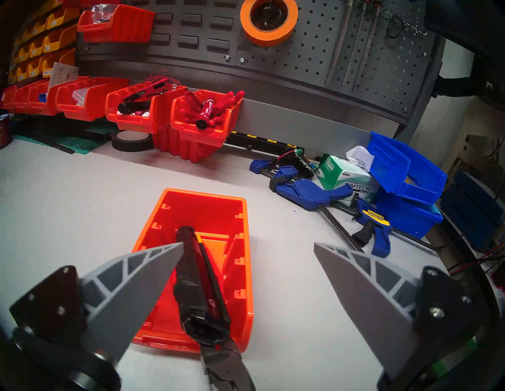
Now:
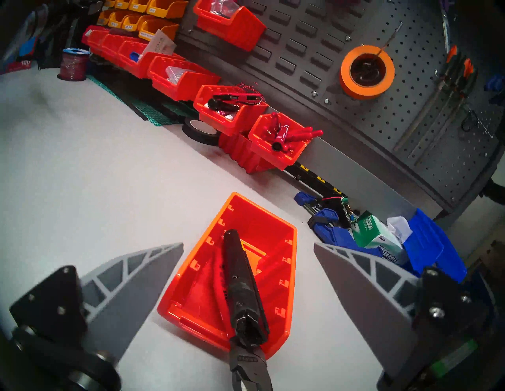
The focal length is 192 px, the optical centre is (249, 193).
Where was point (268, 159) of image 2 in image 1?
[202, 141]
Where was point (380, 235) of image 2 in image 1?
[343, 171]
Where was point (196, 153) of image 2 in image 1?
[130, 164]
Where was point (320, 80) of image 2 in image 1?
[227, 42]
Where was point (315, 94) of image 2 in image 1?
[228, 58]
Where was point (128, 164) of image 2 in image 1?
[64, 204]
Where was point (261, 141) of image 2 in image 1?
[186, 125]
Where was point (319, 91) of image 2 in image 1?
[231, 53]
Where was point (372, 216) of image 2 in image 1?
[330, 156]
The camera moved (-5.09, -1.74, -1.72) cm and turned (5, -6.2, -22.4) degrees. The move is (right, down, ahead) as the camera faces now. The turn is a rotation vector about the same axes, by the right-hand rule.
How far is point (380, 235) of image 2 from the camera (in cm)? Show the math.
In image 1: (343, 171)
Lens distortion: too large to triangulate
Depth by eye ≈ 40.5 cm
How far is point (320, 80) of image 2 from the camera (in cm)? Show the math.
In image 1: (227, 42)
Lens distortion: too large to triangulate
Depth by eye ≈ 43.6 cm
